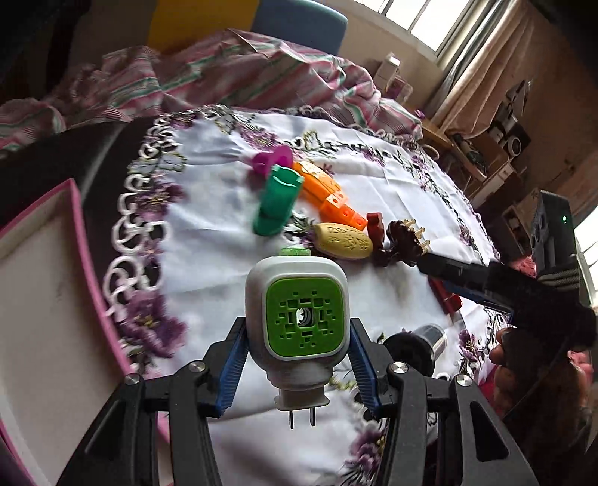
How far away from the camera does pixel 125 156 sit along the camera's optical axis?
0.23m

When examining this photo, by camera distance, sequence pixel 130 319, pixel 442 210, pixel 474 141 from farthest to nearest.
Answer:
pixel 474 141 → pixel 442 210 → pixel 130 319

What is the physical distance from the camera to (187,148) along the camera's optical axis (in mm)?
267

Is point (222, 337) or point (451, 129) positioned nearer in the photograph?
point (222, 337)

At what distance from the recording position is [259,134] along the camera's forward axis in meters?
0.34

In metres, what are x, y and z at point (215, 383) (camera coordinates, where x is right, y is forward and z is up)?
(-0.028, 0.068, -0.042)

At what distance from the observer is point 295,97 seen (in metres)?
0.45

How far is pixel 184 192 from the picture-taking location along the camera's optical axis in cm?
22.9

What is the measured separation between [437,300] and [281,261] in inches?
11.01

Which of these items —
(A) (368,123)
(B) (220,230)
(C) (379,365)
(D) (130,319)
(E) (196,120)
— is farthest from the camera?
(A) (368,123)

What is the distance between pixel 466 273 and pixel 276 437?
0.624 feet

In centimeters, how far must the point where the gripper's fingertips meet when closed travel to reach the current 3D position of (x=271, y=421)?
9.5

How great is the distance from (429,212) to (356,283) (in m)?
0.28

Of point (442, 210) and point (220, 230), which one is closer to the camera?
point (220, 230)

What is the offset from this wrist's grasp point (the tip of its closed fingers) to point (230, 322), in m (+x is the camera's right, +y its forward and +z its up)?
(-0.055, 0.050, -0.016)

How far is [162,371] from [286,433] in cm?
10.9

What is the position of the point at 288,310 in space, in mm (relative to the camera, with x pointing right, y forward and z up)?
(-4, 97, -21)

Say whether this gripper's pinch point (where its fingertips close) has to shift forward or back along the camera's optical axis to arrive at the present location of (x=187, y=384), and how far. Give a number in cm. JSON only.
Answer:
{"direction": "back", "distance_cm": 6.7}

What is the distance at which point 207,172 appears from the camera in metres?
0.26

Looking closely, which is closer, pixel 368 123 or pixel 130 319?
pixel 130 319

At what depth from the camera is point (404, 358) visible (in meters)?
0.17

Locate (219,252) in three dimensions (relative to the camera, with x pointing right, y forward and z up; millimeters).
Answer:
(-74, 210, 8)

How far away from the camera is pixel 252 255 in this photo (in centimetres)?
22.1

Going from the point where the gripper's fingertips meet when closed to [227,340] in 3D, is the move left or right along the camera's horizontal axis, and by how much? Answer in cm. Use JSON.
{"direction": "left", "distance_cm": 3.1}

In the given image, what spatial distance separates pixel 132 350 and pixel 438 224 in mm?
508

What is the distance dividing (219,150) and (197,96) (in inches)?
12.99

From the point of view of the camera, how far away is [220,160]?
273mm
